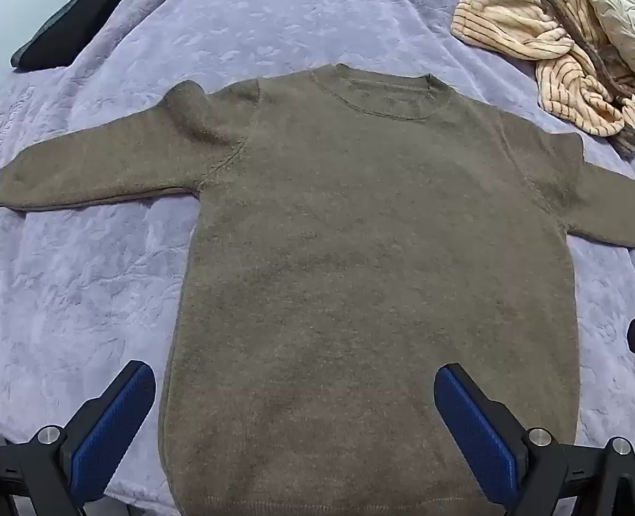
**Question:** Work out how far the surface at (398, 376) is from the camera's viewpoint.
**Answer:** Approximately 25.9 centimetres

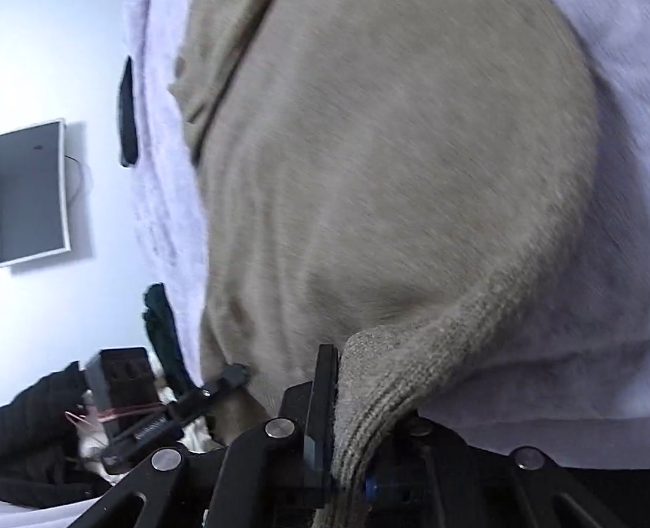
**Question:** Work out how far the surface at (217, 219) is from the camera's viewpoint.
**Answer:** Approximately 36.6 centimetres

